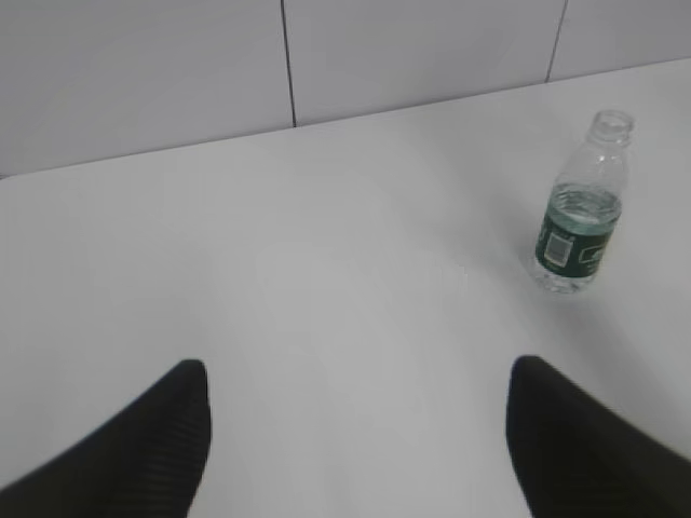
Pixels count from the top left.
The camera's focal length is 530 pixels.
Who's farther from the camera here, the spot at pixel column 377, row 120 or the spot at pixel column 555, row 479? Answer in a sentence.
That's the spot at pixel column 377, row 120.
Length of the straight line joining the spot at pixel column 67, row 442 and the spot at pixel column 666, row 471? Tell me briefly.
Close to 45.2 centimetres.
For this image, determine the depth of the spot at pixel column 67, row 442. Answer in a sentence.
It's roughly 42.0 centimetres from the lens.
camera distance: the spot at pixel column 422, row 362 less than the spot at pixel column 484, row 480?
No.
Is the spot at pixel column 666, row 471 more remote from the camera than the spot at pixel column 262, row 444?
No.
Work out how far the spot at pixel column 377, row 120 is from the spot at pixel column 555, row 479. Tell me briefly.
Just about 69.5 centimetres.
